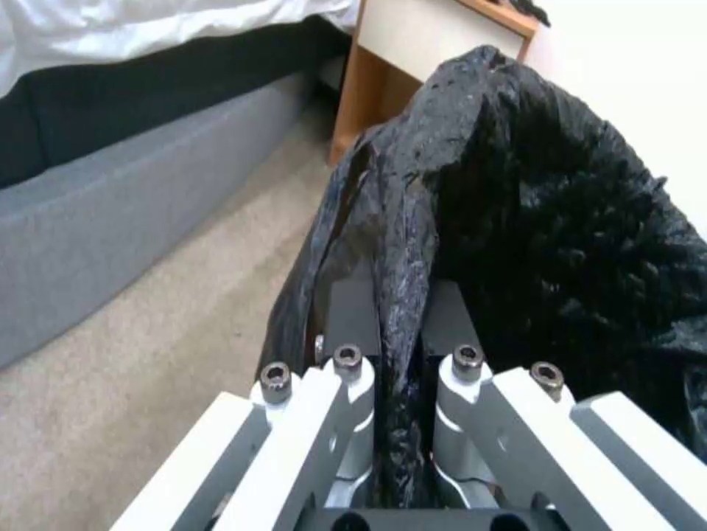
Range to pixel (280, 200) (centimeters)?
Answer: 90.1 cm
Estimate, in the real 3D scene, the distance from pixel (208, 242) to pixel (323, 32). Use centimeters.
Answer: 48.3 cm
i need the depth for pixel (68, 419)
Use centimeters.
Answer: 48.0 cm
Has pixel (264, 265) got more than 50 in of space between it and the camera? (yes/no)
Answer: no
